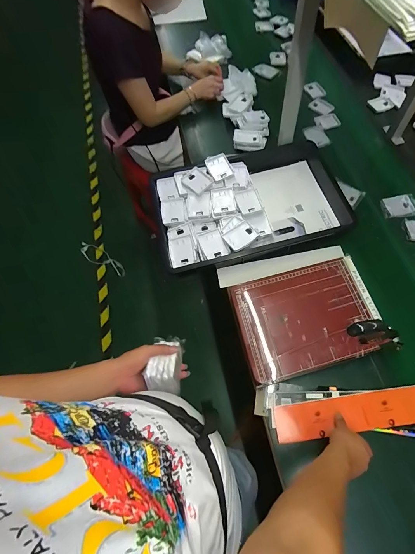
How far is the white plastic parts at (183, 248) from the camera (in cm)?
80.7
